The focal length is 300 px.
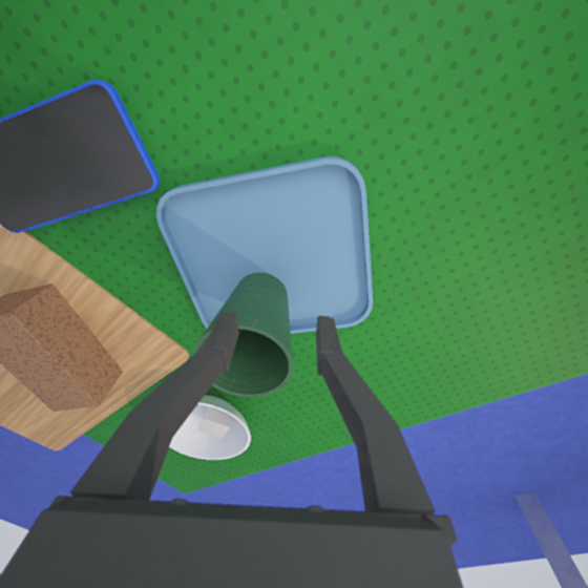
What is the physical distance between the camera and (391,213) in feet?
0.774

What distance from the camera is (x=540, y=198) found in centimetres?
22.3

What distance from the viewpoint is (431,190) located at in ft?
0.737

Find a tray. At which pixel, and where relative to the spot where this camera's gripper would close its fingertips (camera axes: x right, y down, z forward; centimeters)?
(276, 238), offset (-0.5, -6.4, 8.5)

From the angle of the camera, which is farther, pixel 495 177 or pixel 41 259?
pixel 41 259

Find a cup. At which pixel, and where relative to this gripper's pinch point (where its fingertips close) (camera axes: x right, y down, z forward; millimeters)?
(252, 349), offset (-27, 31, 93)

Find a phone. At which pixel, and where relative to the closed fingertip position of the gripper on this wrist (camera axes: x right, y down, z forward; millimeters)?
[70, 158], offset (-154, -117, 52)

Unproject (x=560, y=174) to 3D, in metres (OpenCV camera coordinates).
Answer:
(0.193, -0.086, 0.214)

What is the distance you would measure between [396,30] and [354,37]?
0.025 m

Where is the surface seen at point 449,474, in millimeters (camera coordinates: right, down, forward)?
(1156, 1335, 2189)

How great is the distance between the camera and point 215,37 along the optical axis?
0.183 m

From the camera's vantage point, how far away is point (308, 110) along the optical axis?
20.1 cm

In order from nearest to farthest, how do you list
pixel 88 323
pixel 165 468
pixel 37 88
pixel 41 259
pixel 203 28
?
pixel 203 28, pixel 37 88, pixel 41 259, pixel 88 323, pixel 165 468

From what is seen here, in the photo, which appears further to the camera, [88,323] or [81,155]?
[88,323]

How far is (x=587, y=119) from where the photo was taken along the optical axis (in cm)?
19.5

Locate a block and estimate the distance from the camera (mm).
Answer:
(215,422), 362 mm

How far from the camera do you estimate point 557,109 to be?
7.59 inches

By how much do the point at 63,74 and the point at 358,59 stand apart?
0.640 feet

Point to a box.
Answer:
(54,350)

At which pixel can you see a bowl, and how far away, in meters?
(209, 443), 0.402 meters

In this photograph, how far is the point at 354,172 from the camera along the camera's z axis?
0.691ft

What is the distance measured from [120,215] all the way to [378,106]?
218mm

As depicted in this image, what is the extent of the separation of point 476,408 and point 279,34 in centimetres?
211.7
